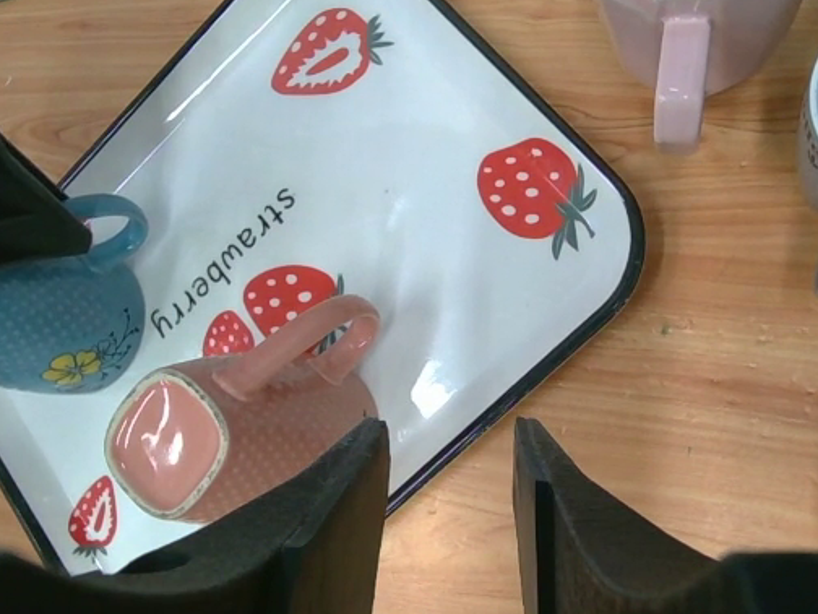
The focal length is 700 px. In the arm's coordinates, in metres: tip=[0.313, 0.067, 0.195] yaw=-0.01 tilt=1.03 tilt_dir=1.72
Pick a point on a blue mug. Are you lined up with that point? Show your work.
Blue mug: at (31, 328)
Where the gripper would land if it went straight down: (568, 438)
Error right in the image ≈ -0.241 m
Error up in the image ≈ 0.051 m
Image right, in the arm's axes = (cos(yaw), sin(yaw)) = (cos(-0.01), sin(-0.01)) = (1.000, -0.010)
Image up, in the arm's axes = (-sin(yaw), cos(yaw)) = (0.010, 1.000)
Move = error right * image right + error up * image up = -0.241 * (1.000, -0.010) + 0.051 * (0.010, 1.000) = (-0.240, 0.053) m
Target = tip + move = (0.313, 0.067) + (-0.240, 0.053) = (0.073, 0.120) m
Distance to move = sqrt((-0.240)^2 + 0.053^2) = 0.246 m
Lined up (within 0.02 m)? 0.246 >= 0.02, so no
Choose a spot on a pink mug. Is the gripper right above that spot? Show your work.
Pink mug: at (228, 419)
Where the gripper would land if it went straight down: (568, 438)
Error right in the image ≈ -0.108 m
Error up in the image ≈ 0.006 m
Image right, in the arm's axes = (cos(yaw), sin(yaw)) = (cos(-0.01), sin(-0.01)) = (1.000, -0.010)
Image up, in the arm's axes = (-sin(yaw), cos(yaw)) = (0.010, 1.000)
Move = error right * image right + error up * image up = -0.108 * (1.000, -0.010) + 0.006 * (0.010, 1.000) = (-0.108, 0.007) m
Target = tip + move = (0.313, 0.067) + (-0.108, 0.007) = (0.205, 0.074) m
Distance to move = sqrt((-0.108)^2 + 0.007^2) = 0.108 m
Lined up (within 0.02 m)? 0.108 >= 0.02, so no
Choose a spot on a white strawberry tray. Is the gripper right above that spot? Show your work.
White strawberry tray: at (343, 158)
Where the gripper would land if it went straight down: (568, 438)
Error right in the image ≈ -0.112 m
Error up in the image ≈ 0.143 m
Image right, in the arm's axes = (cos(yaw), sin(yaw)) = (cos(-0.01), sin(-0.01)) = (1.000, -0.010)
Image up, in the arm's axes = (-sin(yaw), cos(yaw)) = (0.010, 1.000)
Move = error right * image right + error up * image up = -0.112 * (1.000, -0.010) + 0.143 * (0.010, 1.000) = (-0.111, 0.144) m
Target = tip + move = (0.313, 0.067) + (-0.111, 0.144) = (0.202, 0.211) m
Distance to move = sqrt((-0.111)^2 + 0.144^2) = 0.182 m
Lined up (within 0.02 m)? 0.182 >= 0.02, so no
